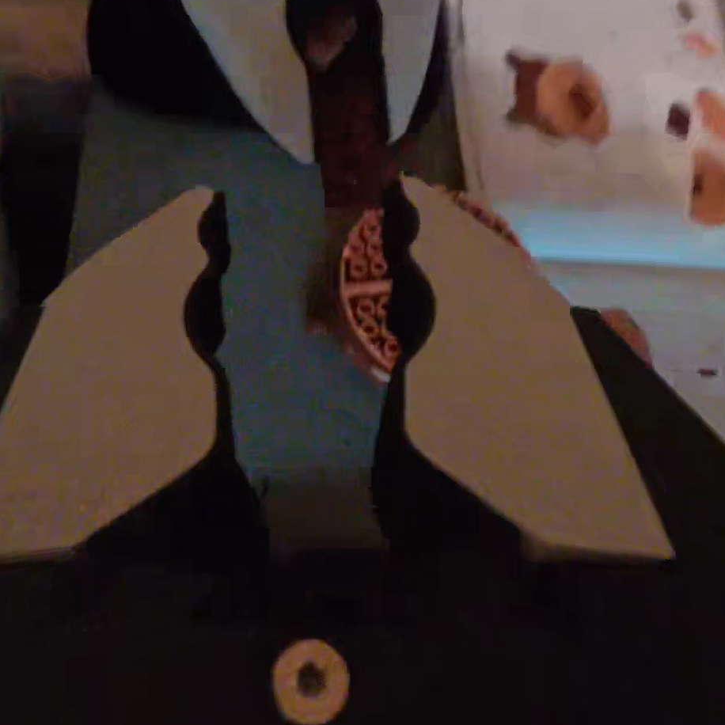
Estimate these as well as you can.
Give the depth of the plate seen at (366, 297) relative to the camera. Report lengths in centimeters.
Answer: about 24.3 centimeters
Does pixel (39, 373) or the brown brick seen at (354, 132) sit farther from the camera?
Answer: the brown brick seen at (354, 132)
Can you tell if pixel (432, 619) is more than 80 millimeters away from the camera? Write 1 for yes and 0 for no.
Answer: 0
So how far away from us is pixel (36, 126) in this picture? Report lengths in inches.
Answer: about 13.1 inches
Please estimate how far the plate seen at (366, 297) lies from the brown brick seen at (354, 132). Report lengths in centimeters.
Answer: about 9.4 centimeters
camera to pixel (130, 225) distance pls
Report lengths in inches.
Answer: about 11.0 inches
